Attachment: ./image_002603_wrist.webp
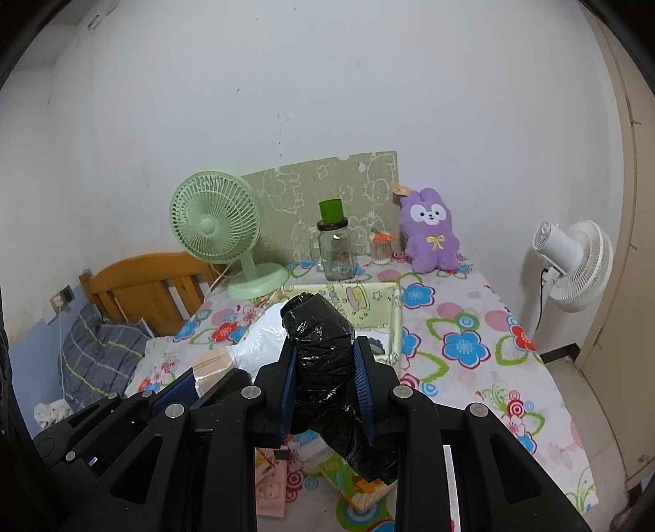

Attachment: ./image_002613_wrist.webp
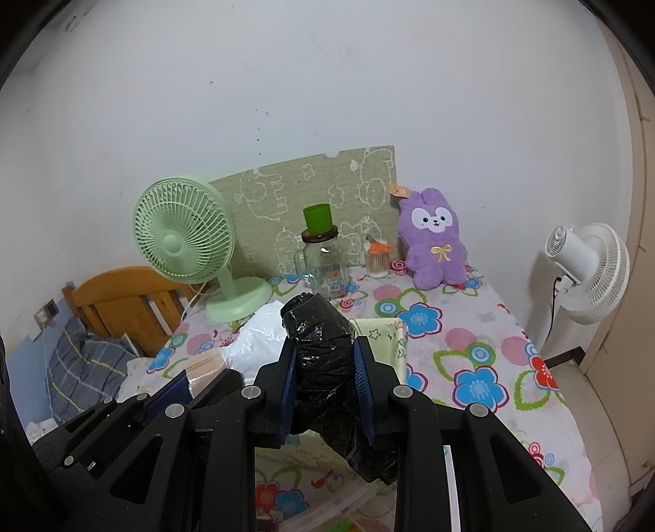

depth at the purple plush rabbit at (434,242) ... 465 mm
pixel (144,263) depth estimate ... 667 mm
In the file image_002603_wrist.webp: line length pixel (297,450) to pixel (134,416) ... 224 mm
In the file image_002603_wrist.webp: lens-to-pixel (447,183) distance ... 601 mm
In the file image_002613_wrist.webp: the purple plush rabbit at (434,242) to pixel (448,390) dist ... 294 mm
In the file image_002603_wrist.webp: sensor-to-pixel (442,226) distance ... 546 mm
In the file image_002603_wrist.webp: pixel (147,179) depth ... 650 mm
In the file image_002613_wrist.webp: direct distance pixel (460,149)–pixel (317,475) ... 670 mm
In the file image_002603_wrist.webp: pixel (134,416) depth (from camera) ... 87 mm
